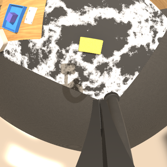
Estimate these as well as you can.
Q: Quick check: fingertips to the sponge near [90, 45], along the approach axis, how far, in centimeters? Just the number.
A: 27.8
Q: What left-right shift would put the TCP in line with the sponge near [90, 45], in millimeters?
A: left: 16
